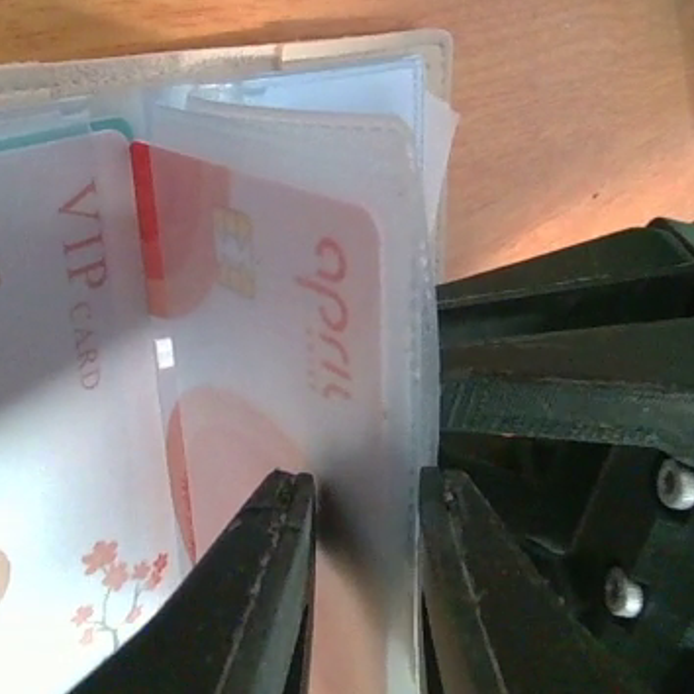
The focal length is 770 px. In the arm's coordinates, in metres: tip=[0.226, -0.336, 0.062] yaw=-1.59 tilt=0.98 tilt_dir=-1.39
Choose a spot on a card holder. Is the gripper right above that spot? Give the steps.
Card holder: at (40, 320)
Where the gripper would land: (367, 513)
Gap right in the picture: about -0.014 m
Gap up in the picture: about 0.020 m
Picture right, in the arm's axes = (cos(yaw), sin(yaw)) = (cos(-1.59), sin(-1.59)) = (-0.019, -1.000)
Picture up, in the arm's axes = (-sin(yaw), cos(yaw)) = (1.000, -0.019)
Move = gap right * picture right + gap up * picture up = -0.014 * (-0.019, -1.000) + 0.020 * (1.000, -0.019) = (0.020, 0.014) m
Goal = tip + move = (0.226, -0.336) + (0.020, 0.014) = (0.246, -0.322) m
Length of the move = sqrt(0.020^2 + 0.014^2) = 0.024 m
Lined up (within 0.02 m)? 0.024 >= 0.02, so no
